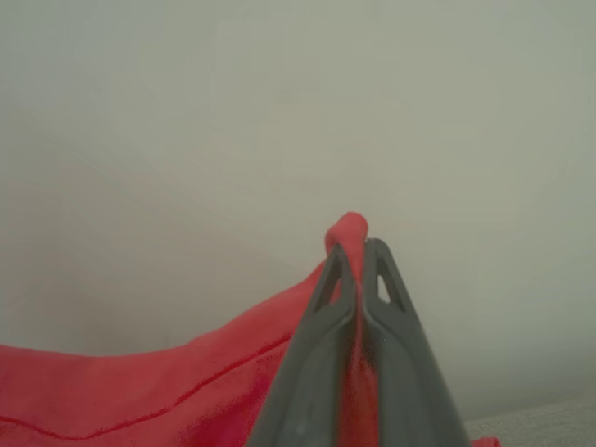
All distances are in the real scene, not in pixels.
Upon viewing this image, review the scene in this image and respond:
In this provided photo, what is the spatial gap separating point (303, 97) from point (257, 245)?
4.87 inches

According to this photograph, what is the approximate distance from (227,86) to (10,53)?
5.28 inches

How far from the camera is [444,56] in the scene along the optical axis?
280mm

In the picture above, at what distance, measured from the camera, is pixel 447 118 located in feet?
0.951

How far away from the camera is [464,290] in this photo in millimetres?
355

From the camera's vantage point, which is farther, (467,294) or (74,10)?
(467,294)

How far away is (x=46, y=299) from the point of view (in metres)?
0.378

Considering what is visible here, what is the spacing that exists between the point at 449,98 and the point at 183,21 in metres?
0.196

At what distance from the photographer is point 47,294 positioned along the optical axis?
0.378m

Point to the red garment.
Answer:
(55, 407)

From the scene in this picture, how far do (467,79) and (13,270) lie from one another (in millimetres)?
393

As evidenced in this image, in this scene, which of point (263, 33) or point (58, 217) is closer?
point (263, 33)

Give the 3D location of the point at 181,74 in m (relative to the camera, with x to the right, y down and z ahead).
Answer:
(-0.078, -0.101, 0.295)

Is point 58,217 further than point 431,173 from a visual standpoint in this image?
Yes

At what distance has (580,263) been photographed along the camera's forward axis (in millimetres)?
323

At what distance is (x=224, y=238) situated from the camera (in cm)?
34.6

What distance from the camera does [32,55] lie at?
0.287 m

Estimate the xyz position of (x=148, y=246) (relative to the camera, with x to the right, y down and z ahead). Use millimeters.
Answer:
(-119, 19, 352)
